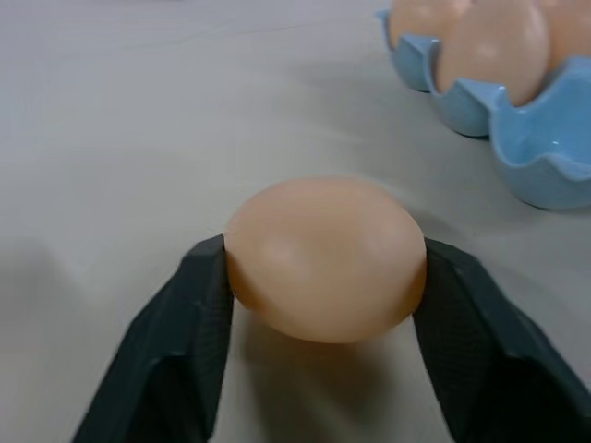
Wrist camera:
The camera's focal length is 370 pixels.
Locate an egg with one point.
x=326, y=258

What is the depth value of the point at x=470, y=83?
About 6 inches from the camera.

Tell me how far into the scene the point at x=249, y=275 sits, measured from the camera.
About 3 inches.

